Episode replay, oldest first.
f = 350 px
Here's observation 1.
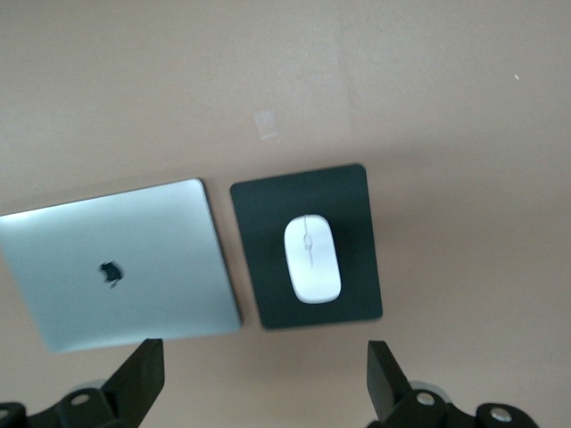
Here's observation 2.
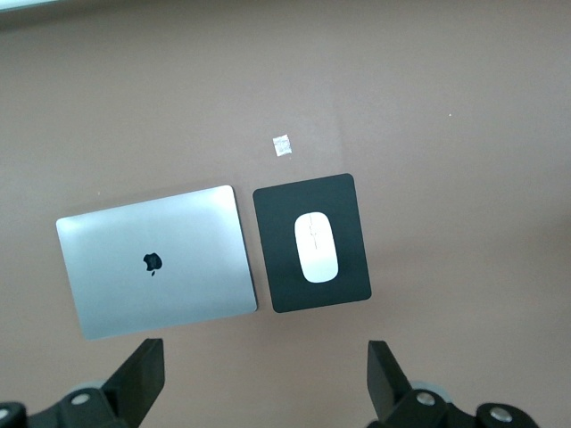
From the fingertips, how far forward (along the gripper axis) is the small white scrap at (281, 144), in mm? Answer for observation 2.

395 mm

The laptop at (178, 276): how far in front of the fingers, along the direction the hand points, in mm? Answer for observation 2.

395 mm

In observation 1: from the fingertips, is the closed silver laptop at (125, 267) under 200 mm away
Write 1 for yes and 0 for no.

0

